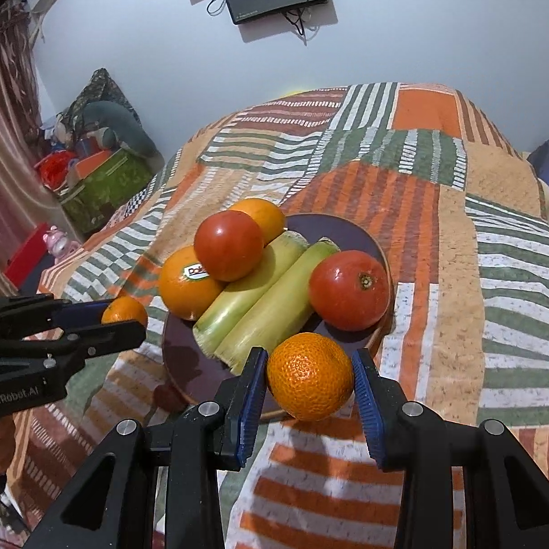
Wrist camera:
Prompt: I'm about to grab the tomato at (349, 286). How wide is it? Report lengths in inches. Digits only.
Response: 1.8

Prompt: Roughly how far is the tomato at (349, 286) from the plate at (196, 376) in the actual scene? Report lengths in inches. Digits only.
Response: 5.2

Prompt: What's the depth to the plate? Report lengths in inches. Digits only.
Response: 7.5

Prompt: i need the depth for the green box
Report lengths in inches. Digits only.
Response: 47.5

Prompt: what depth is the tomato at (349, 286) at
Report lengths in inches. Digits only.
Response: 5.8

